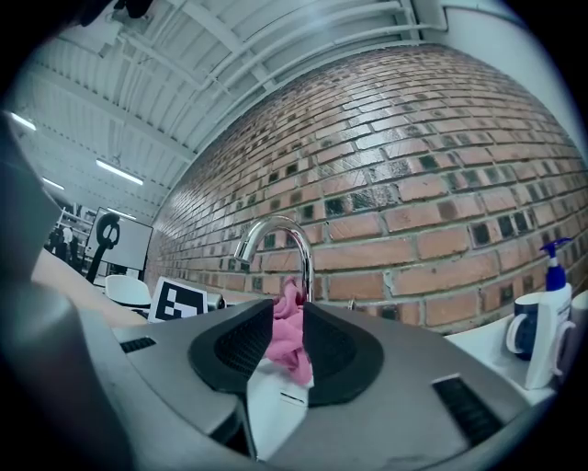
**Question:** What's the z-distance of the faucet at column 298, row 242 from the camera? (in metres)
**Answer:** 0.234

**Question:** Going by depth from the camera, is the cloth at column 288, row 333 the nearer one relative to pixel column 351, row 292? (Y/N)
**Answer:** Y

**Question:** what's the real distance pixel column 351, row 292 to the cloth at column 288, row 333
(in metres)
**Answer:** 0.167

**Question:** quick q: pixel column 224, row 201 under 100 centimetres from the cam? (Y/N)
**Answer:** Y

